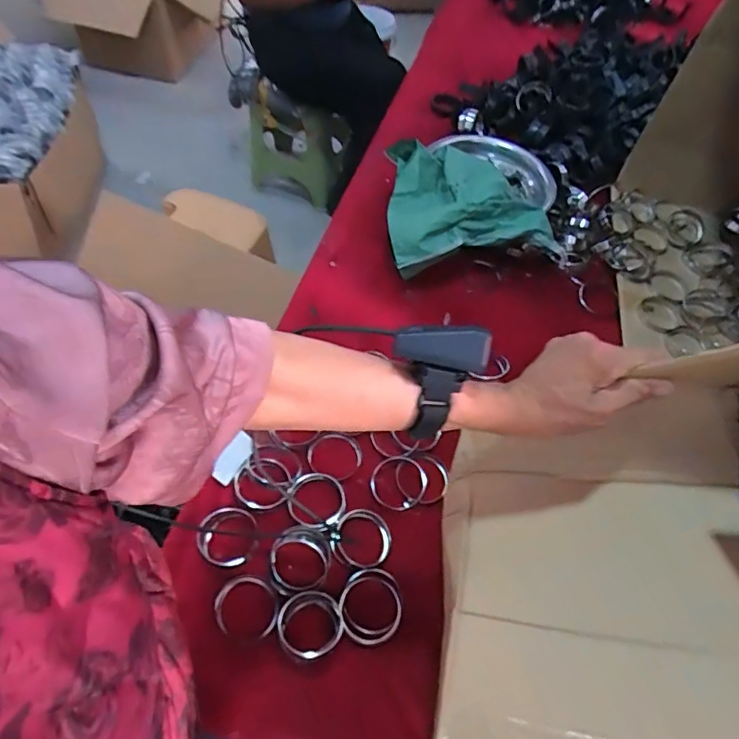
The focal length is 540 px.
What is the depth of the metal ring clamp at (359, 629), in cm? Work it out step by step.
Edges: (369, 568), (369, 647)
Physical span ~ 9.2 cm
Apparent span = 647 - 568 = 79 px
Depth = focal length * physical span / apparent span = 540 * 9.2 / 79 = 62.9 cm
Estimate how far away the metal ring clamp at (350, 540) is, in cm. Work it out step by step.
Edges: (363, 508), (363, 569)
Physical span ~ 7.6 cm
Apparent span = 569 - 508 = 61 px
Depth = focal length * physical span / apparent span = 540 * 7.6 / 61 = 67.3 cm
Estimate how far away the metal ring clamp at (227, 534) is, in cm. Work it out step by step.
Edges: (227, 506), (227, 569)
Physical span ~ 7.6 cm
Apparent span = 569 - 506 = 63 px
Depth = focal length * physical span / apparent span = 540 * 7.6 / 63 = 65.1 cm
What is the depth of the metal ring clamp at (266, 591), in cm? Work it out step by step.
Edges: (213, 607), (279, 607)
Physical span ~ 7.5 cm
Apparent span = 279 - 213 = 66 px
Depth = focal length * physical span / apparent span = 540 * 7.5 / 66 = 61.4 cm
